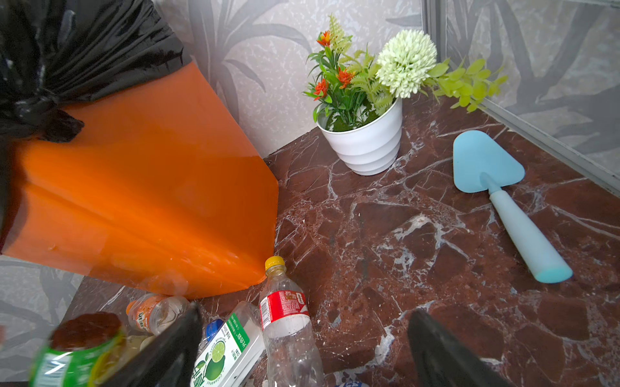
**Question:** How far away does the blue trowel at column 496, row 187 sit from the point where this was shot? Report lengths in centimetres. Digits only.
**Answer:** 27.1

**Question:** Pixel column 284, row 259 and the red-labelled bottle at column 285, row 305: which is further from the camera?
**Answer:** pixel column 284, row 259

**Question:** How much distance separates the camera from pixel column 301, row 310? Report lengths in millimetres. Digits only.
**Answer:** 274

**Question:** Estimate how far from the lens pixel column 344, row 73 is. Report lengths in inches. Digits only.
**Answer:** 11.5

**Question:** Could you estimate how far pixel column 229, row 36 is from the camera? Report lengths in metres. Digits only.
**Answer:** 0.421

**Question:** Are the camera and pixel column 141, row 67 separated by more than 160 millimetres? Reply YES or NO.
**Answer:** YES

